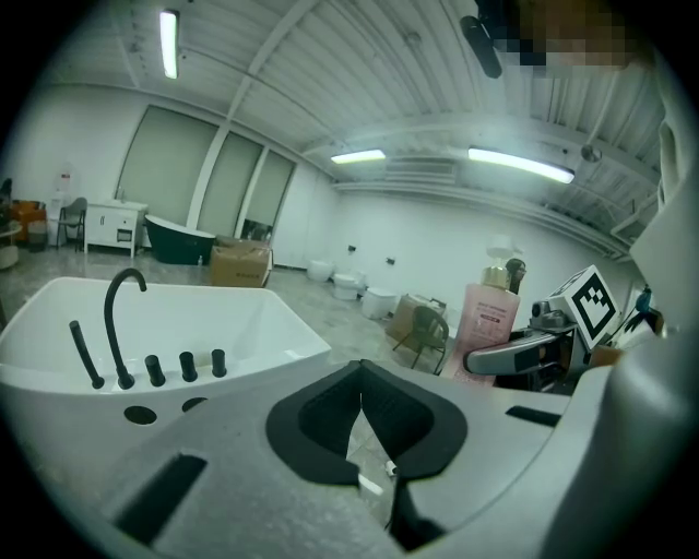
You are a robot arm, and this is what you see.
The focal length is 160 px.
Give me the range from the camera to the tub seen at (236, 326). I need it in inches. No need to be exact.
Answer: 38 inches
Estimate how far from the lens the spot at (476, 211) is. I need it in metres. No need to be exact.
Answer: 2.47 metres
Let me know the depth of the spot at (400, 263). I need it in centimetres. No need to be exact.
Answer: 333 centimetres
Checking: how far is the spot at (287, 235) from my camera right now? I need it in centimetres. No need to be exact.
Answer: 387 centimetres
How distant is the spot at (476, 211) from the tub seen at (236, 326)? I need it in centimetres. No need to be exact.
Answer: 372 centimetres
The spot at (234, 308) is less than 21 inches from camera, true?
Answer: Nope
